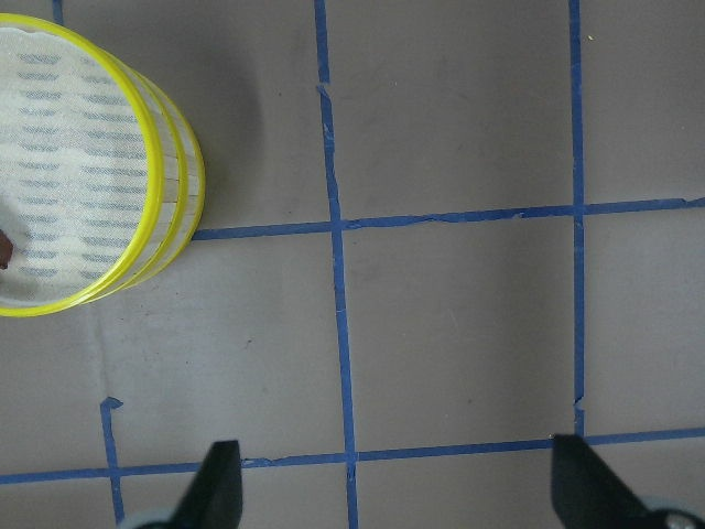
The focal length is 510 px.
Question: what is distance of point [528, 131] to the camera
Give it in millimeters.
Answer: 487 mm

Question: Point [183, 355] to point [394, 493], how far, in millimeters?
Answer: 259 mm

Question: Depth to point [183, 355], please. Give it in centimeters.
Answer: 51.3 cm

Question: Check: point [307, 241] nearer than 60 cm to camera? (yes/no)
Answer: Yes

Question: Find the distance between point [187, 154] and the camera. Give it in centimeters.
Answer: 44.0 cm

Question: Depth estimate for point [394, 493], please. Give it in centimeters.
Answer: 53.2 cm

